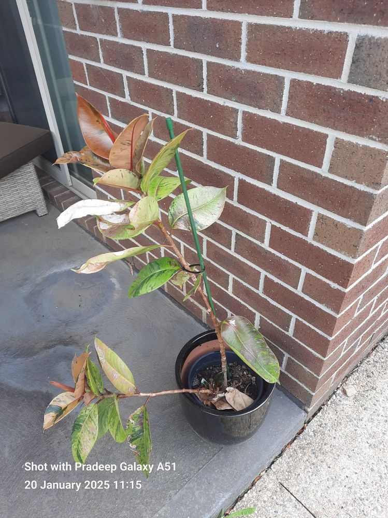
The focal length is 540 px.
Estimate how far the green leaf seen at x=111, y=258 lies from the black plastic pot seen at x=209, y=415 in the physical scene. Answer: 0.57 metres
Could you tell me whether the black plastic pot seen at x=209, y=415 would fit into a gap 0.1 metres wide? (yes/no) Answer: no
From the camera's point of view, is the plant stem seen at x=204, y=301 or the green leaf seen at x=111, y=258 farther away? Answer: the plant stem
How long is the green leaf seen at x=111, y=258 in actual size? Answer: 0.20 metres
